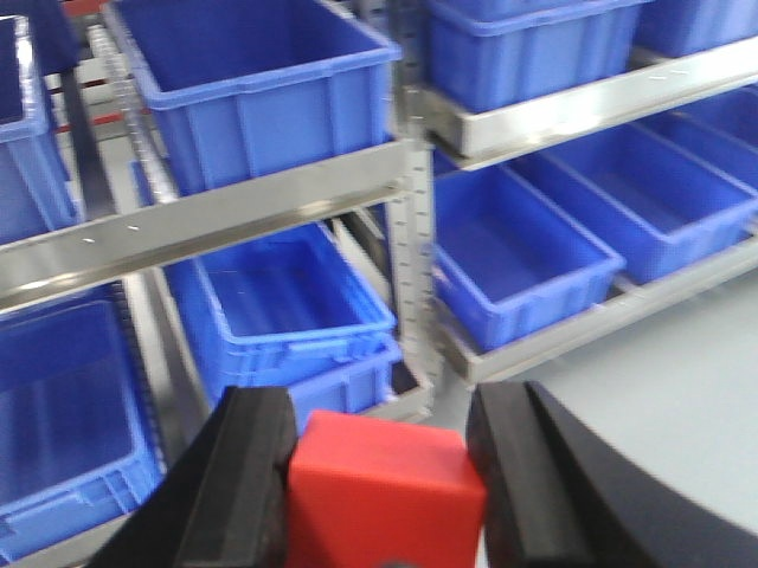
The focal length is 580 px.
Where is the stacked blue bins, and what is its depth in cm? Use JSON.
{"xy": [284, 307], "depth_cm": 133.9}
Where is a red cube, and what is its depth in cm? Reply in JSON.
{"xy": [381, 486], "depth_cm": 9.6}
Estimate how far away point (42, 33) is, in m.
1.008
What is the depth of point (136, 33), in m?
1.118
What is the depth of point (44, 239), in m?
0.778
